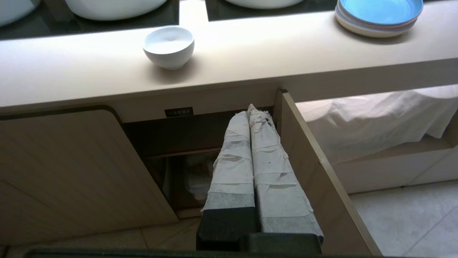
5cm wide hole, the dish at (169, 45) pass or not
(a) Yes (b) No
(b) No
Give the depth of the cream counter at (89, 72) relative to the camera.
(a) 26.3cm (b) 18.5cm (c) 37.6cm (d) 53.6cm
(d) 53.6cm
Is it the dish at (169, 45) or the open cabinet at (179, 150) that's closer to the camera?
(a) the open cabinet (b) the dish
(b) the dish
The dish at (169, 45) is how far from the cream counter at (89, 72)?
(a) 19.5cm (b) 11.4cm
(a) 19.5cm
